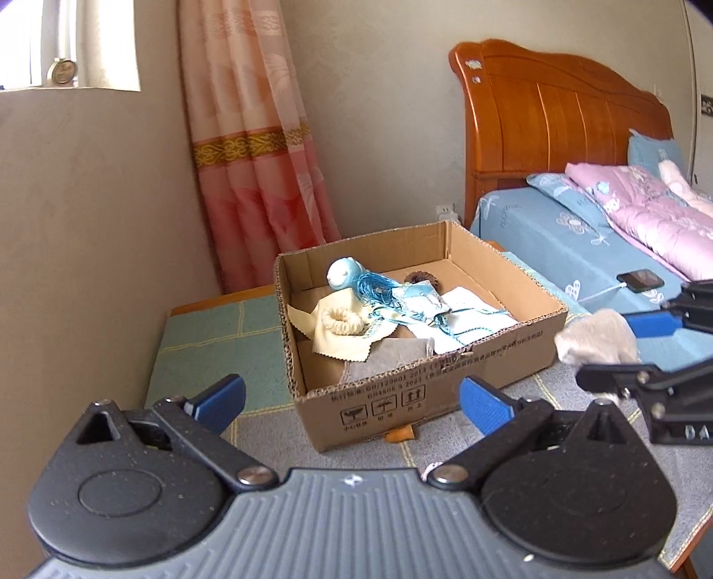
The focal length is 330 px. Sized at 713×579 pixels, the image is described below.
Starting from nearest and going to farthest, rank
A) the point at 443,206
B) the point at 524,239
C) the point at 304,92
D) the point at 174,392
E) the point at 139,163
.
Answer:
1. the point at 174,392
2. the point at 139,163
3. the point at 524,239
4. the point at 304,92
5. the point at 443,206

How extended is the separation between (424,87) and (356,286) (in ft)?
3.504

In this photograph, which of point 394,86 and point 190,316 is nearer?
point 190,316

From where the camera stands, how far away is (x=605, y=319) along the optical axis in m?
0.164

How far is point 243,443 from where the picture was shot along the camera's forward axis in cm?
27.1

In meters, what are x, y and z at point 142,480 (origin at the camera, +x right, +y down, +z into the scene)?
(-0.043, 0.037, 0.050)

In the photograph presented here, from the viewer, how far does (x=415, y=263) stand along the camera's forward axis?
0.478m

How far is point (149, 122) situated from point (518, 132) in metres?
1.209

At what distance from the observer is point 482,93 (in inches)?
38.70

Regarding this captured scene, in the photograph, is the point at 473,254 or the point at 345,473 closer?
the point at 345,473

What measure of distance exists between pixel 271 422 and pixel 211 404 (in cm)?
20.6

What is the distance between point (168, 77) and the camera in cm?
52.1

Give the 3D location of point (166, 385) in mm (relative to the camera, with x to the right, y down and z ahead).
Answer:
(-216, 100, 334)

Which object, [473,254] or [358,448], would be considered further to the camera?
[473,254]

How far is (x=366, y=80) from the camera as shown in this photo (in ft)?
3.335

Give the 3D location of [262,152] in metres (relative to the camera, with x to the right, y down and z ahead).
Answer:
(-0.217, -0.353, 0.728)

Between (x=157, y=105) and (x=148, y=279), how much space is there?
356mm

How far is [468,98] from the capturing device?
3.273 feet

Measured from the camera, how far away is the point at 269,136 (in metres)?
0.718

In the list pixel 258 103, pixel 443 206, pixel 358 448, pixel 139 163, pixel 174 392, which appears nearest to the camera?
pixel 358 448

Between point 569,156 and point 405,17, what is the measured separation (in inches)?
34.80

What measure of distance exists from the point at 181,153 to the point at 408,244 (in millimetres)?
550

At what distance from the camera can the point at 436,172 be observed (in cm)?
126.0
